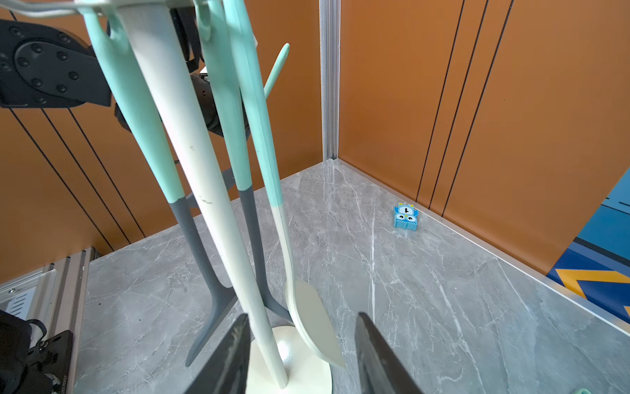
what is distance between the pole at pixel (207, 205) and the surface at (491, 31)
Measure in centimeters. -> Roughly 51.3 cm
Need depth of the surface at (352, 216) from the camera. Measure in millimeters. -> Roughly 588 mm
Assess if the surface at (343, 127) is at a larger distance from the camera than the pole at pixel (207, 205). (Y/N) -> Y
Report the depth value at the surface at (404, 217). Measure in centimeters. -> Roughly 55.3 cm
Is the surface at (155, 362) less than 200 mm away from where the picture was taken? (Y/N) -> N
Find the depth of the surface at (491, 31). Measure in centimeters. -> Roughly 39.9 cm
